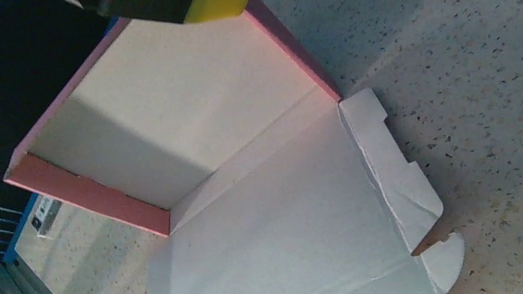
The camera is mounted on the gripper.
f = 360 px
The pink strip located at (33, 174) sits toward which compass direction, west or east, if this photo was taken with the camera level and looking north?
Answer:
west
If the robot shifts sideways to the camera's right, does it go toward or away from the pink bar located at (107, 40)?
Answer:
away from
